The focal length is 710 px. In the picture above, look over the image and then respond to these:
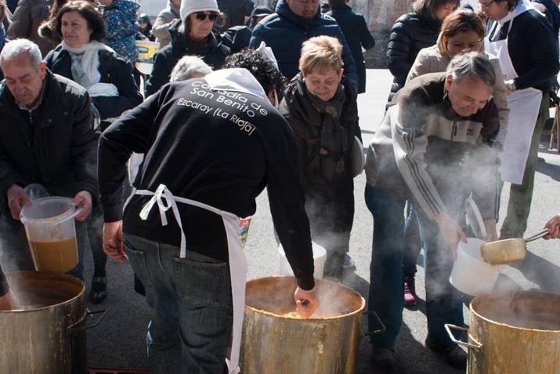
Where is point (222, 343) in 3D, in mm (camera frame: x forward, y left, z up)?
(2772, 223, -610)

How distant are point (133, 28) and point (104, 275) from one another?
8.48ft

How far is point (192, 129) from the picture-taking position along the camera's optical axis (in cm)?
270

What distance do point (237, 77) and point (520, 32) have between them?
300cm

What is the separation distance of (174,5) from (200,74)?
7.08 metres

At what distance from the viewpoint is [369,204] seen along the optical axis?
4.10m

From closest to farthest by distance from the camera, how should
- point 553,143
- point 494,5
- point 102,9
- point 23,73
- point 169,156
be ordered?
point 169,156, point 23,73, point 494,5, point 102,9, point 553,143

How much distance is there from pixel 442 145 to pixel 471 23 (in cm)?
100

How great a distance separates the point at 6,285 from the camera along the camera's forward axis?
312cm

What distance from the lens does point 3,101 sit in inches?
161

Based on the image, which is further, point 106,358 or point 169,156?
point 106,358

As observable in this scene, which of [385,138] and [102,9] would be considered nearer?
[385,138]

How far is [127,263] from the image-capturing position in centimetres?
565

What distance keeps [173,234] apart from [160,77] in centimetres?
272

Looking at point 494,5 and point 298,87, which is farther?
point 494,5

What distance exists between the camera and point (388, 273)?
3956mm

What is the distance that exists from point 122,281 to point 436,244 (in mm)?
2511

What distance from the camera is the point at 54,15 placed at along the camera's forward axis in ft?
17.1

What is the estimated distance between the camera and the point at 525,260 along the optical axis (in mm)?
5738

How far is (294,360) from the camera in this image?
3032mm

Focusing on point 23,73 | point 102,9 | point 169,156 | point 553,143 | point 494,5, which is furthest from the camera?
point 553,143

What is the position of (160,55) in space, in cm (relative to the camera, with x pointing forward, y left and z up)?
(529, 89, 98)

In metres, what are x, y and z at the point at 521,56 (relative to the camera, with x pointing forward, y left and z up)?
(5.13, -1.76, 0.95)
